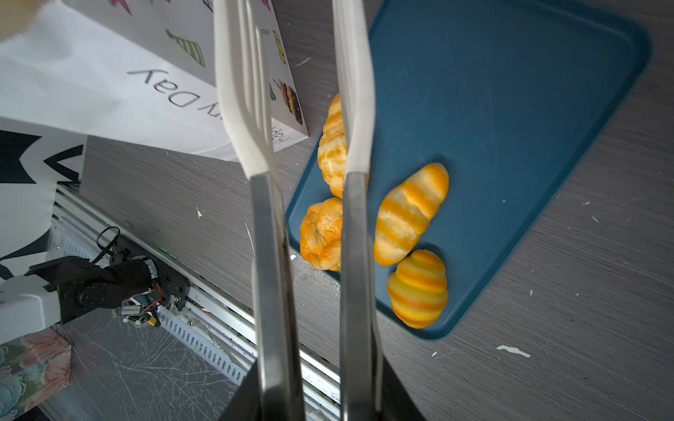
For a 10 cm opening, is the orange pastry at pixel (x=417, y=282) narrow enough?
yes
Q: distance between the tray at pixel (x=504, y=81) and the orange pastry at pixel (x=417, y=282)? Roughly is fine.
Looks like 23 cm.
